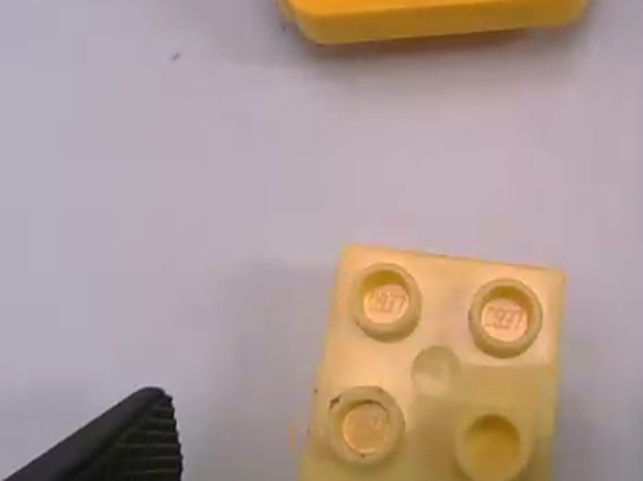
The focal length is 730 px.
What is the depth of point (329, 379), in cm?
9.4
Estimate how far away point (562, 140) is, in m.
0.127
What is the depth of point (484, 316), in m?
0.096
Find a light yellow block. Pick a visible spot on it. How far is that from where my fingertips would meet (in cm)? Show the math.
Where the fingertips would meet: pixel (434, 424), depth: about 9.5 cm
Light yellow block: pixel (433, 424), depth: about 9.2 cm
Ahead = object depth - fingertip depth = 9.2 - 9.5 = -0.3 cm
Right of the fingertips: about 0.0 cm
Down from the fingertips: about -0.1 cm
Total distance = sqrt(ahead^2 + right^2 + down^2) = sqrt((-0.3)^2 + 0.0^2 + (-0.1)^2) = 0.3 cm
